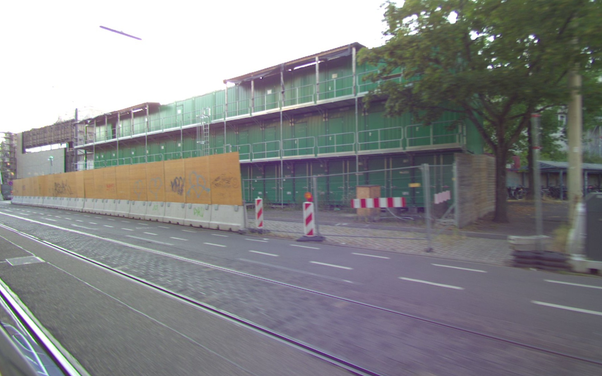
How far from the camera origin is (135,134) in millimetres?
29286

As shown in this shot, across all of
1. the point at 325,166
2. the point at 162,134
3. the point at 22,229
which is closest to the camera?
the point at 22,229

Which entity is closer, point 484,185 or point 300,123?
point 484,185

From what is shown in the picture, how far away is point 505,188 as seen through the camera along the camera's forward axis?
11991mm

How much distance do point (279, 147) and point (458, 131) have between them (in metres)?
10.7

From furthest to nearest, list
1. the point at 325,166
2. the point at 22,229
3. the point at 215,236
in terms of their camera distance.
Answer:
the point at 325,166, the point at 22,229, the point at 215,236

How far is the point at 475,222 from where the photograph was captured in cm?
1174

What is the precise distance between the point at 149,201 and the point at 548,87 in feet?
57.5

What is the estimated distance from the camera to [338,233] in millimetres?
11127

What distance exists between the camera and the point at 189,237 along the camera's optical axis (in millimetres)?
10881

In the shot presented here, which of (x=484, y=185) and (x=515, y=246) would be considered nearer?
(x=515, y=246)

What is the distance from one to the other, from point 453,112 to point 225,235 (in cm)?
1144

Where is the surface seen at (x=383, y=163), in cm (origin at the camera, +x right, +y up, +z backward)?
(429, 122, -1731)

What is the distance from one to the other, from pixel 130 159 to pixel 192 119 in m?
10.1

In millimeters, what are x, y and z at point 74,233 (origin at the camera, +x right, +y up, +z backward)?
(-8207, -1588, -12020)

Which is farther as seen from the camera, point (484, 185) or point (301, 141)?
point (301, 141)

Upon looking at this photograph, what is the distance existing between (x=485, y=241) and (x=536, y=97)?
15.4ft

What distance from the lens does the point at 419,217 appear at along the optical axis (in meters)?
14.3

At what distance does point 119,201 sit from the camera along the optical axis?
2029cm

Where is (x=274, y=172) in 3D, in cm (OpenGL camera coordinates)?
(-169, 99, -2156)

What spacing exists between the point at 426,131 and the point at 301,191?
312 inches

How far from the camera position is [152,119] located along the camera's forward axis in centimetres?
2978

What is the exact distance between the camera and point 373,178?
1763 cm
